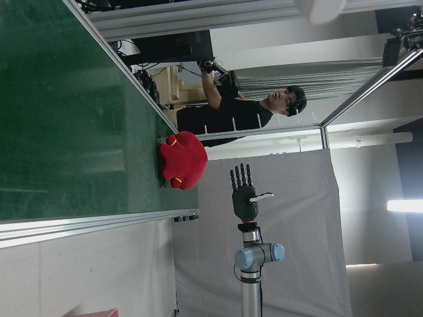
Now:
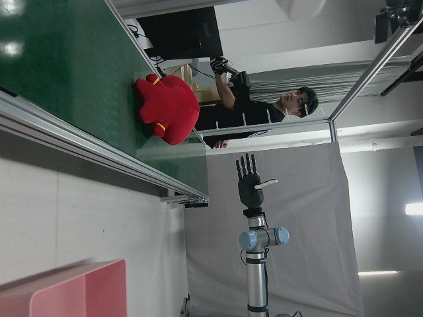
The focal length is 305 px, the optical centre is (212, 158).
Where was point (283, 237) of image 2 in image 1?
[279, 254]
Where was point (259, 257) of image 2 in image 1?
[255, 276]
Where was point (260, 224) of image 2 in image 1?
[255, 238]
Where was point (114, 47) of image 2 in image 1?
[105, 91]
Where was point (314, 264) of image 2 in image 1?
[304, 273]
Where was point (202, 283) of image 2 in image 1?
[191, 293]
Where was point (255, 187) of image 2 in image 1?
[250, 200]
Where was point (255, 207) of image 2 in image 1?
[250, 221]
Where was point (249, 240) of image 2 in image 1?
[245, 259]
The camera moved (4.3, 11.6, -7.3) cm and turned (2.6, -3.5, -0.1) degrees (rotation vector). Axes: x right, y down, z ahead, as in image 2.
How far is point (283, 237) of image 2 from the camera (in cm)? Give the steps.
In image 1: (279, 254)
Lens distortion: small
Corrected for the turn = (279, 254) rotated by (-2.6, 3.5, 0.1) degrees = (300, 271)
Disparity in y = 271 - 237 = 34 px
Pixels from centre = 271 - 158 = 113 px
Depth = (focal length × move down - pixels from centre × move ahead) / disparity = (305 × 11.6 - 113 × (-7.3)) / 34 = (3538 - (-824.9)) / 34 = 4362.9 / 34 = 128.3 cm
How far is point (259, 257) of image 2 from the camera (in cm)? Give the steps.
In image 1: (255, 276)
Lens distortion: small
Corrected for the turn = (255, 276) rotated by (-2.6, 3.5, 0.1) degrees = (275, 294)
Disparity in y = 294 - 257 = 37 px
Pixels from centre = 294 - 158 = 136 px
Depth = (focal length × move down - pixels from centre × move ahead) / disparity = (305 × 11.6 - 136 × (-7.3)) / 37 = (3538 - (-992.8)) / 37 = 4530.8 / 37 = 122.5 cm
